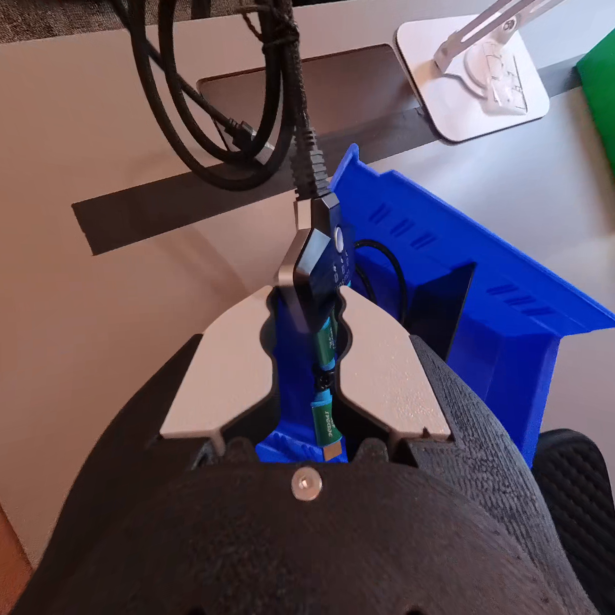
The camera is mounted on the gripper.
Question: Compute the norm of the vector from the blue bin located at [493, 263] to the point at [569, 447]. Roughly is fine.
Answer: 26 cm

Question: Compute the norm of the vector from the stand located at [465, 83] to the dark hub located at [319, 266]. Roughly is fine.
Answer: 41 cm

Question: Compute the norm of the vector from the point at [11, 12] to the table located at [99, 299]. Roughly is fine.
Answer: 148 cm

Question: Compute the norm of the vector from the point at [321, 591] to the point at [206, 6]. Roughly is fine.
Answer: 169 cm

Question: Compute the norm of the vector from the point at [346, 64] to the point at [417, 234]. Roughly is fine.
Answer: 24 cm

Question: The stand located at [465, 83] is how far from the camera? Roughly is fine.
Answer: It's roughly 34 cm from the lens.

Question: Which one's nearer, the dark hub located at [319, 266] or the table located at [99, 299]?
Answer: That's the dark hub.

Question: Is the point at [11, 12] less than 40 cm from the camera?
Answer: no

